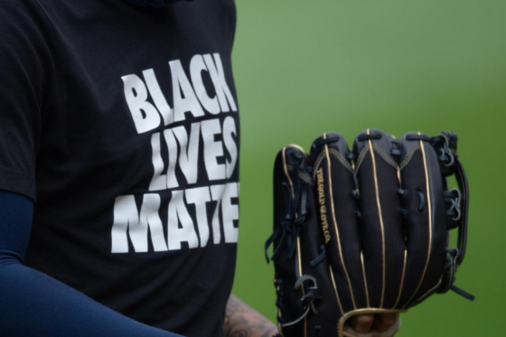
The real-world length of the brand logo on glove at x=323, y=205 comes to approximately 0.08 m.
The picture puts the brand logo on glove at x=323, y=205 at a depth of 1.27 m.
